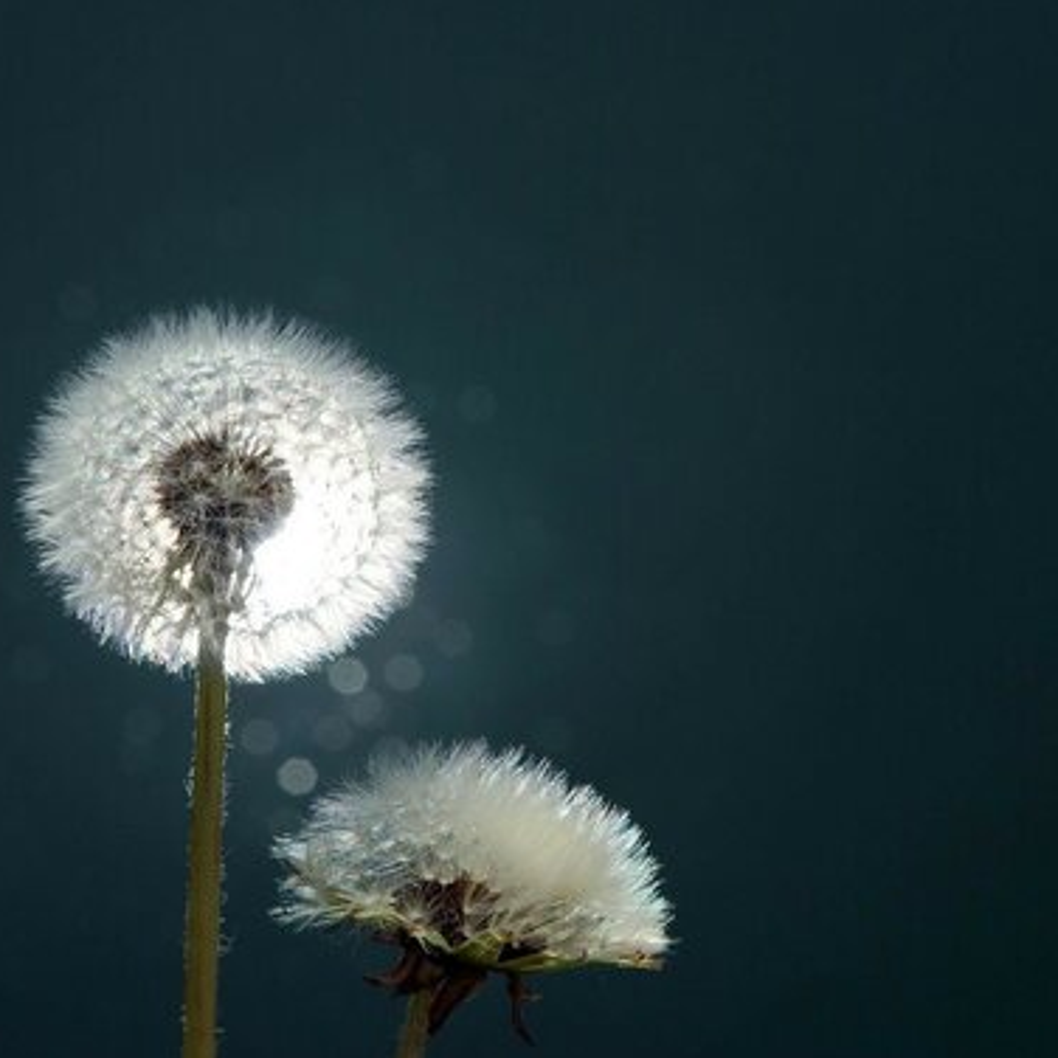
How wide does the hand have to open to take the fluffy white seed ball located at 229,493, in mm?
A grasp on the fluffy white seed ball located at 229,493 requires a jaw opening of about 46 mm.
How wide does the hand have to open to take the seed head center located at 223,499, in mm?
A grasp on the seed head center located at 223,499 requires a jaw opening of about 14 mm.
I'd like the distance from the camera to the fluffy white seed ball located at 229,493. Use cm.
The fluffy white seed ball located at 229,493 lies at roughly 31.3 cm from the camera.
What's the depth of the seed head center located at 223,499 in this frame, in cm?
Seen from the camera, the seed head center located at 223,499 lies at a depth of 31.2 cm.
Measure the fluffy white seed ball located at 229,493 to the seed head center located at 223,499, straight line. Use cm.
A string stretched from the fluffy white seed ball located at 229,493 to the seed head center located at 223,499 would measure 0.1 cm.
